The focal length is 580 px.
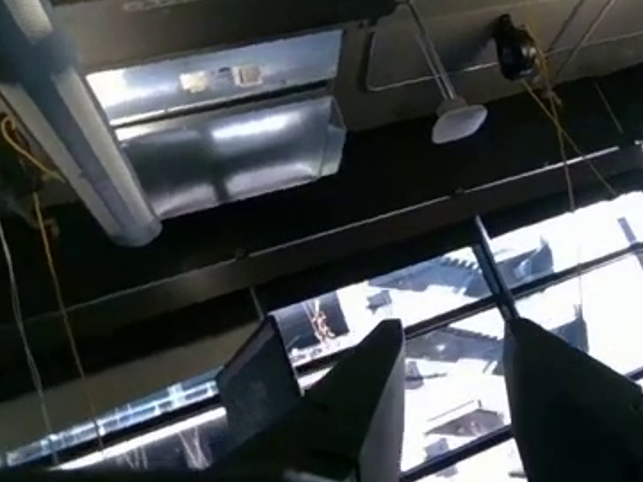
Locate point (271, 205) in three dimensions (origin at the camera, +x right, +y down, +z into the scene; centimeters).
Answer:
(-29.6, -22.4, 370.0)

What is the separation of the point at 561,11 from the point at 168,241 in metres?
2.709

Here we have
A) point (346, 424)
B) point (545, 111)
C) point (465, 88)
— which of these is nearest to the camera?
point (346, 424)

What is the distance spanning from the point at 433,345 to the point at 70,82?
8.652 feet

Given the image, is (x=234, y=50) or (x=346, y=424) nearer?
(x=346, y=424)

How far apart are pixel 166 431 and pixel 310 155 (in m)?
1.766

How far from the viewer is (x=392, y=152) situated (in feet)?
12.588

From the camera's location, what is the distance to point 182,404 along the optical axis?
3.470 meters

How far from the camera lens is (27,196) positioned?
3347 millimetres

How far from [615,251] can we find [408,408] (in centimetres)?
187.5

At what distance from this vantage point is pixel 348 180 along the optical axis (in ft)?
12.354

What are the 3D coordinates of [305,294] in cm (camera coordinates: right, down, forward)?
(-8.6, 33.4, 366.9)

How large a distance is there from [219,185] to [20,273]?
129.7 centimetres

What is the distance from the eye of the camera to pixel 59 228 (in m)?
3.611

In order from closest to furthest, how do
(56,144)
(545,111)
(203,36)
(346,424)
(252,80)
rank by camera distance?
(346,424) < (56,144) < (203,36) < (252,80) < (545,111)

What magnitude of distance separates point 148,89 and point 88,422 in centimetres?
200.5

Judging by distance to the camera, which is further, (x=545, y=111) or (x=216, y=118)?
(x=545, y=111)

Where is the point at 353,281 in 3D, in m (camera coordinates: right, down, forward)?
(0.217, 0.261, 3.702)

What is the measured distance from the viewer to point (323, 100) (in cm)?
279.5

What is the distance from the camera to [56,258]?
356.0 cm

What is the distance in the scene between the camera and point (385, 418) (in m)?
0.071

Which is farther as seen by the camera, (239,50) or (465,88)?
(465,88)

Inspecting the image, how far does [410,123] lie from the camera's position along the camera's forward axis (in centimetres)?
390.3
